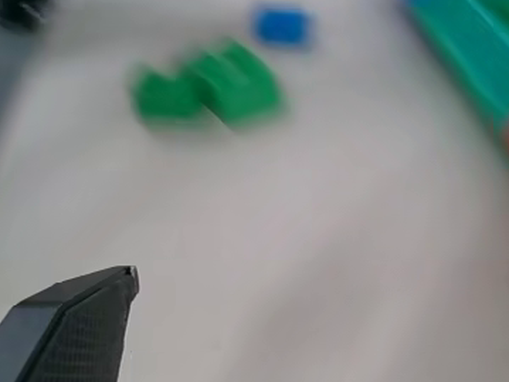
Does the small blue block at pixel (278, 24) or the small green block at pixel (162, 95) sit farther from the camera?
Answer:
The small blue block.
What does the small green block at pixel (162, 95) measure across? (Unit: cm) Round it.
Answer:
2 cm.
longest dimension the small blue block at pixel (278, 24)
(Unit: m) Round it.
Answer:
0.03 m.
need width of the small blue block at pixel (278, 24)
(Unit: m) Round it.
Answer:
0.02 m.
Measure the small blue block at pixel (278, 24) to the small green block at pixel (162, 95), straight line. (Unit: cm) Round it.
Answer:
10 cm.
